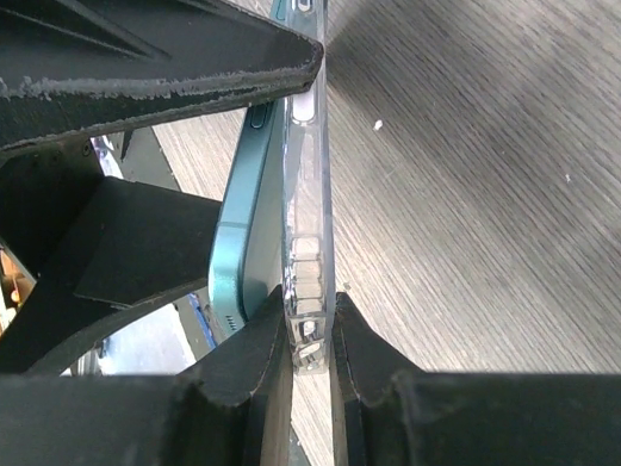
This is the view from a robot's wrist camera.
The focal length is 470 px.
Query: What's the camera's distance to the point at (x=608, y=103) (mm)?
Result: 126
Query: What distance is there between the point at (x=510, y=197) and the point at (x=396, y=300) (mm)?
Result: 71
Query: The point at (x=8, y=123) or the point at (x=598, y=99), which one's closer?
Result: point at (x=8, y=123)
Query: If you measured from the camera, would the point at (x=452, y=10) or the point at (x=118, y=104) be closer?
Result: point at (x=118, y=104)
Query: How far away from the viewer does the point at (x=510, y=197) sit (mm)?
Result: 153
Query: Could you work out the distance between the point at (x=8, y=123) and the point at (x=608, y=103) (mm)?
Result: 143
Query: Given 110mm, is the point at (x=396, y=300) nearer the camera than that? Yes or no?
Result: no
